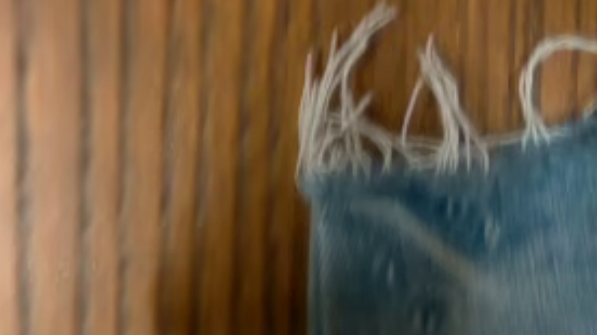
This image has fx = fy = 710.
The range from the camera to the point at (40, 130) is 12.0 centimeters.
The point at (104, 256) has a depth from the camera of 12.4 centimeters.
The camera is separated from the point at (135, 206) by 12.3 centimeters.
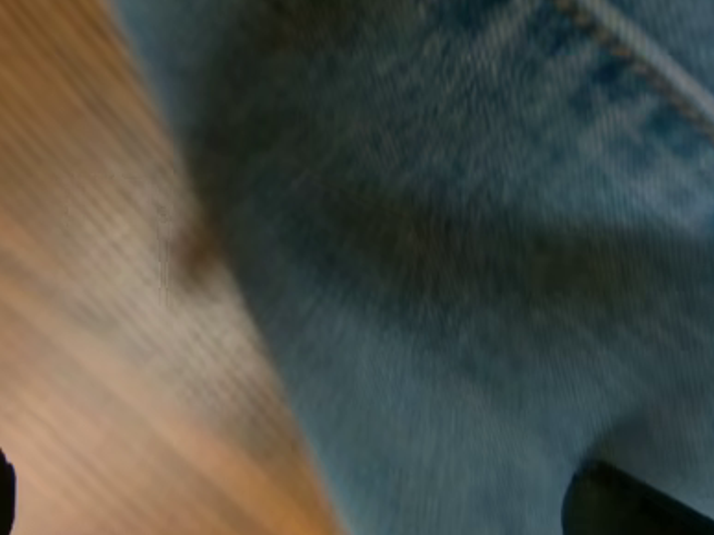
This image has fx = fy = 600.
The range from the camera to the point at (709, 425) is 11.6 centimeters.
The point at (539, 170) has a depth from the camera of 10.0 centimeters.
The camera is separated from the point at (154, 399) by 12.9 centimeters.
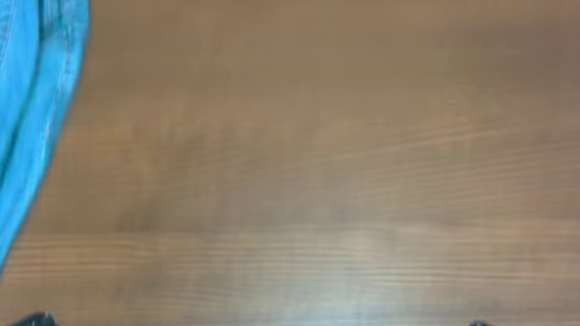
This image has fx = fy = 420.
The range from the camera to the point at (211, 150) is 40.4 centimeters.
The point at (159, 117) has a depth from the camera of 42.4 centimeters.
The camera is separated from the point at (36, 238) by 33.2 centimeters.
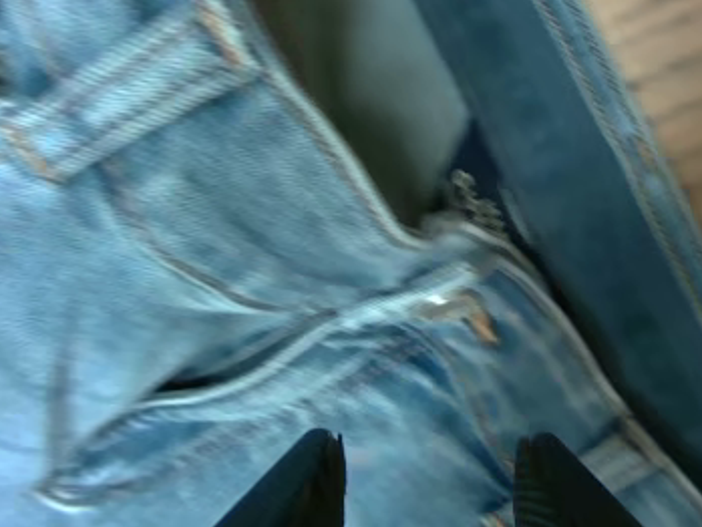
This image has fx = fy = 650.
The range from the camera to the point at (519, 163) is 17.5 centimeters.
The point at (602, 157) has a depth from the camera of 16.7 centimeters.
The camera is separated from the point at (616, 336) by 17.3 centimeters.
